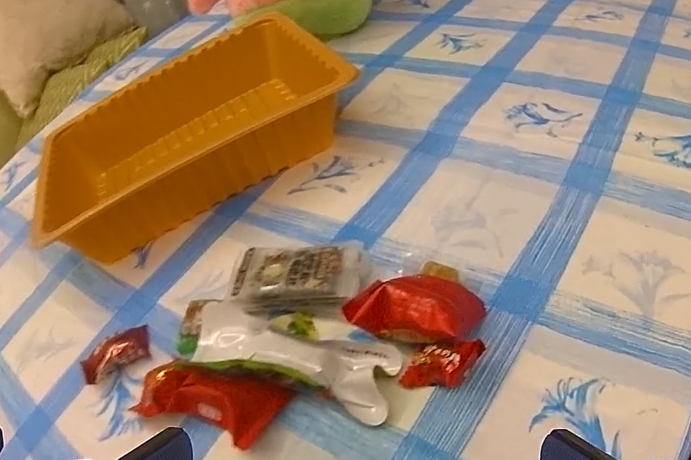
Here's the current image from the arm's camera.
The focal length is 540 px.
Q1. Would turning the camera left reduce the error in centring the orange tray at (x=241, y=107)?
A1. Yes

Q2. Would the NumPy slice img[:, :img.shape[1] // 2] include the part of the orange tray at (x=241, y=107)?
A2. Yes

